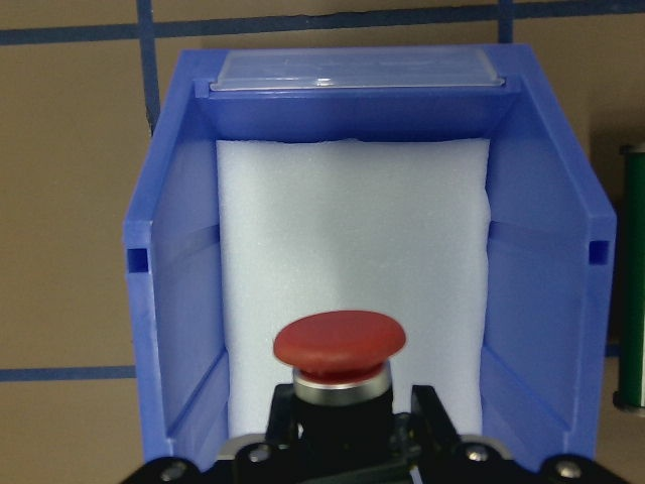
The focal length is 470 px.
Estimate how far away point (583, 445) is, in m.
0.206
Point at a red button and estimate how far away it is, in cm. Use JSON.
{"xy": [337, 345], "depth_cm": 13.1}
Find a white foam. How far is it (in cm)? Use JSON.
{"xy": [339, 224], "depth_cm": 30.0}
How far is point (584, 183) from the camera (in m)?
0.200
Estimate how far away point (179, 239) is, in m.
0.231
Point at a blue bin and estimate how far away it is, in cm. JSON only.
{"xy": [551, 234], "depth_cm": 22.0}
